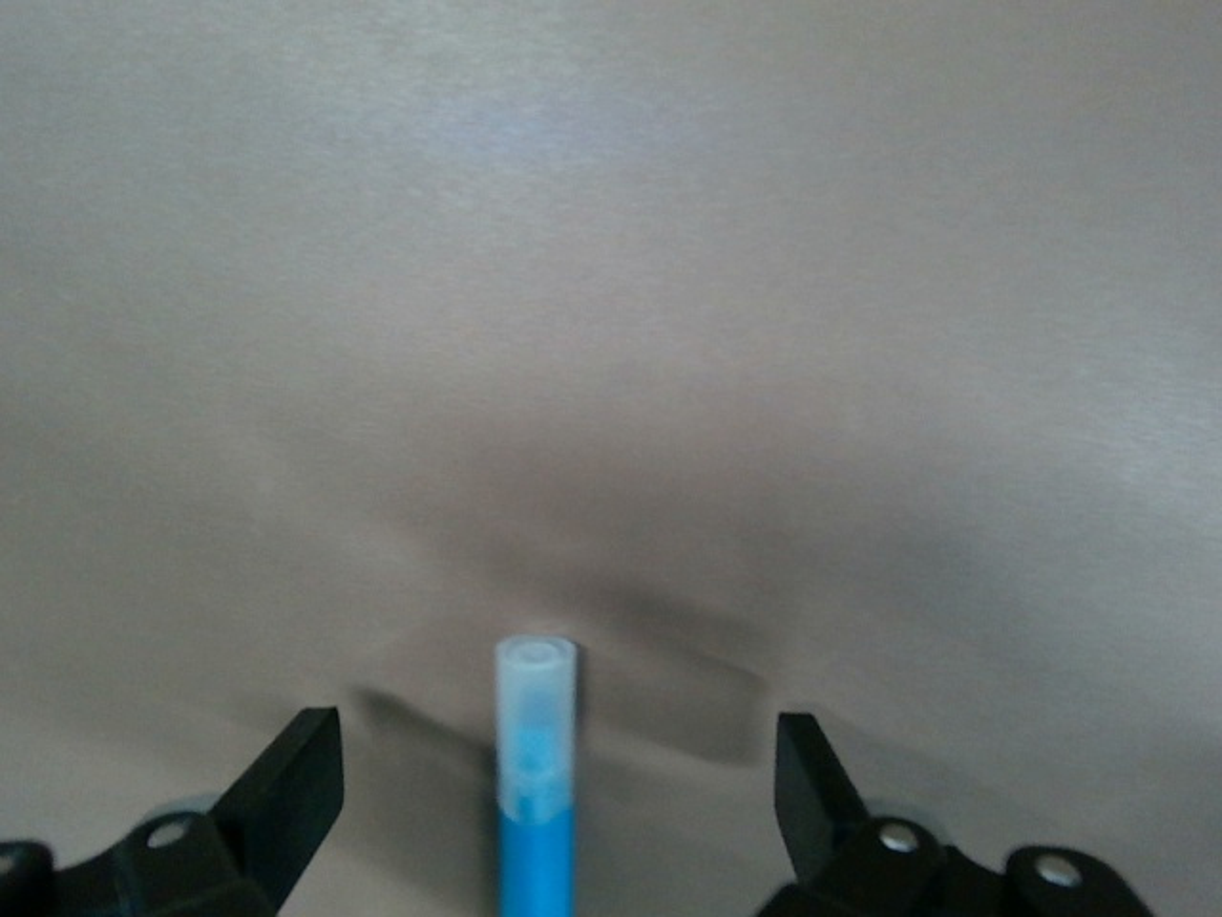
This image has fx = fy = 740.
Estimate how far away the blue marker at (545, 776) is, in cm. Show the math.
Real span ≈ 1.5 cm
Endpoints: (499, 776), (571, 776)
Span in pixels = 571 − 499 = 72 px
Depth = focal length × real span / span in pixels = 740 × 1.5 / 72 = 15.4 cm
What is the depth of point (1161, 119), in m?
0.127
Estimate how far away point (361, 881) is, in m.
0.167
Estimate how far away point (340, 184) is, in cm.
13.7
